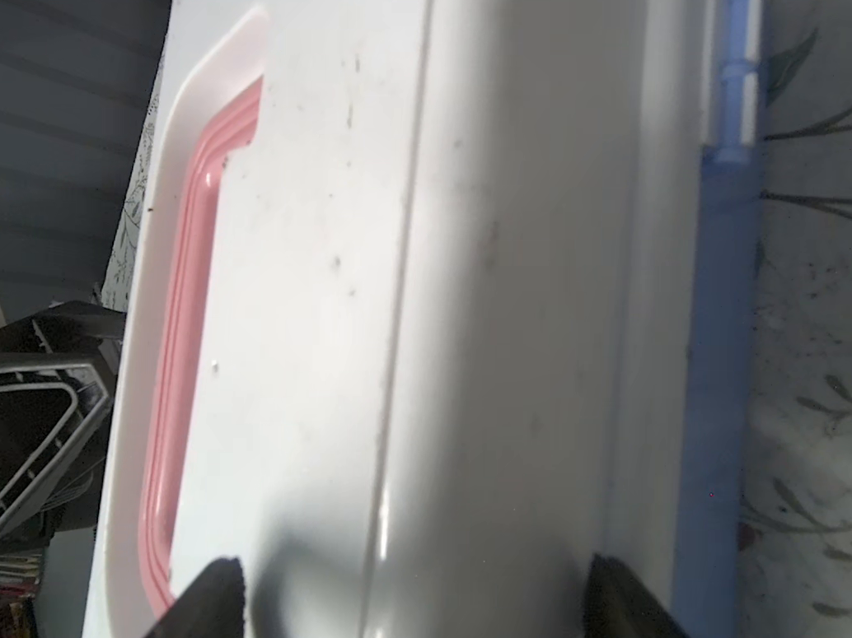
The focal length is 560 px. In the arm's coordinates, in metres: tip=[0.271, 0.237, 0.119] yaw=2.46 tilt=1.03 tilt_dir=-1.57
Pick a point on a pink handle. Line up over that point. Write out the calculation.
Pink handle: pixel (232, 126)
Spot straight below the gripper: (410, 590)
Offset right in the image ≈ -0.046 m
Offset up in the image ≈ 0.094 m
Image right, in the arm's axes = (cos(yaw), sin(yaw)) = (cos(2.46), sin(2.46)) = (-0.777, 0.630)
Image up, in the arm's axes = (-sin(yaw), cos(yaw)) = (-0.630, -0.777)
Move = offset right × image right + offset up × image up = -0.046 × (-0.777, 0.630) + 0.094 × (-0.630, -0.777) = (-0.023, -0.102) m
Goal = tip + move = (0.271, 0.237) + (-0.023, -0.102) = (0.248, 0.135) m
Length of the move = √((-0.023)² + (-0.102)²) = 0.105 m
Lined up before the move (within 0.02 m)? 0.105 ≥ 0.02, so no
